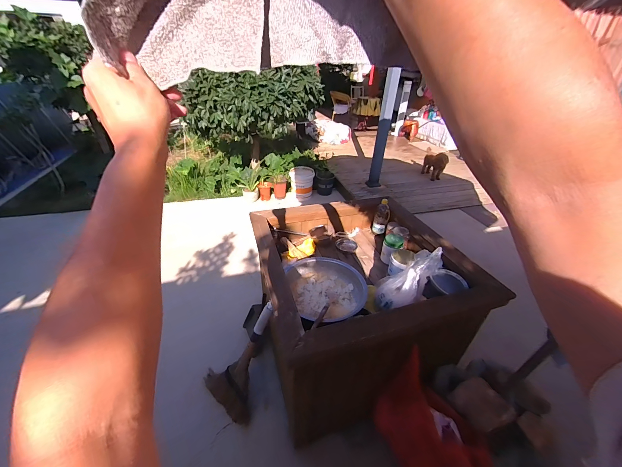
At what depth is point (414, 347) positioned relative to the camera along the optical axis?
3.369 ft

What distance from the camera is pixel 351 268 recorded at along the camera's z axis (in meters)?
1.215

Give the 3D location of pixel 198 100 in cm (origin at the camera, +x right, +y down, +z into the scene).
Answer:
(-93.9, -111.7, 220.7)

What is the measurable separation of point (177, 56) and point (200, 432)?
1460mm

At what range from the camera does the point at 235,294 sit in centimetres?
181.9

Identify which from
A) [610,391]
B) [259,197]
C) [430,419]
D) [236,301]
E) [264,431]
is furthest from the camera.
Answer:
[259,197]

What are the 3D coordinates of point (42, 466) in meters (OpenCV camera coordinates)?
(-0.147, 0.127, 0.144)

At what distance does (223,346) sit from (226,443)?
1.493 ft

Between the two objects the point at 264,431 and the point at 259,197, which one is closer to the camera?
the point at 264,431

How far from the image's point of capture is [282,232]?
4.819 feet

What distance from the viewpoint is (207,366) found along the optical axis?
1418mm

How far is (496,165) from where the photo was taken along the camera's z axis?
18.2 centimetres

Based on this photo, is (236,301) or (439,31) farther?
(236,301)

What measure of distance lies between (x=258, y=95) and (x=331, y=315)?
6.502 ft

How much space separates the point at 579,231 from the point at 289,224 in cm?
133.5

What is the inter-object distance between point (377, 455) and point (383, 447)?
43 millimetres

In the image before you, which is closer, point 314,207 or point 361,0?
point 361,0

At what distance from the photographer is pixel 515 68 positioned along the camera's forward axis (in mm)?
150

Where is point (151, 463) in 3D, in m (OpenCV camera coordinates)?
(-0.105, 0.151, 0.174)

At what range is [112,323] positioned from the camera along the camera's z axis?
0.611ft

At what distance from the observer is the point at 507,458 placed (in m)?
1.017

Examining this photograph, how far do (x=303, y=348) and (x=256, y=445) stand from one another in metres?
0.843

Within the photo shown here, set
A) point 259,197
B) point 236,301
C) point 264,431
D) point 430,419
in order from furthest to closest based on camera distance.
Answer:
point 259,197 → point 236,301 → point 264,431 → point 430,419
